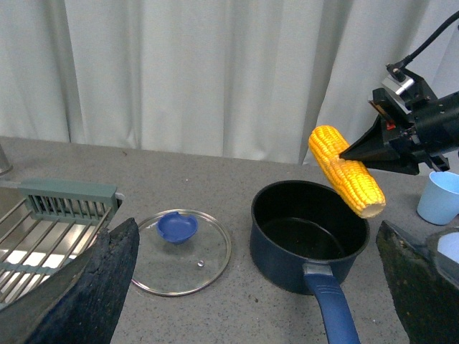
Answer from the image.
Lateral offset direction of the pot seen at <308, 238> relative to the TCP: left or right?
It's right for the pot seen at <308, 238>.

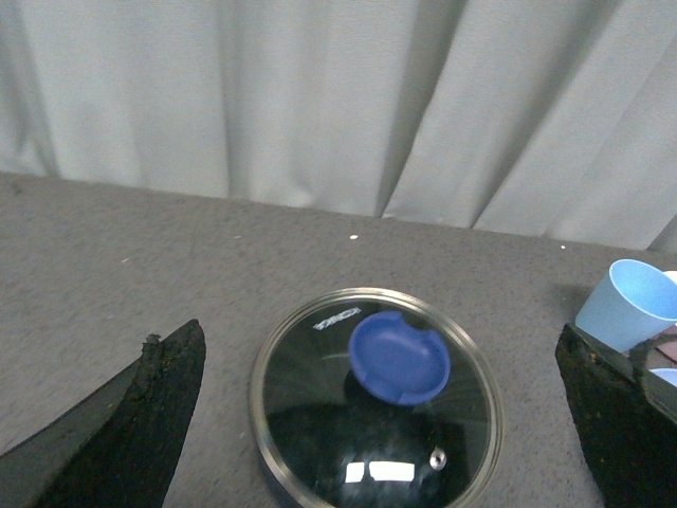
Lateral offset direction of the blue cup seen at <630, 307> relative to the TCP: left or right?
It's right for the blue cup seen at <630, 307>.

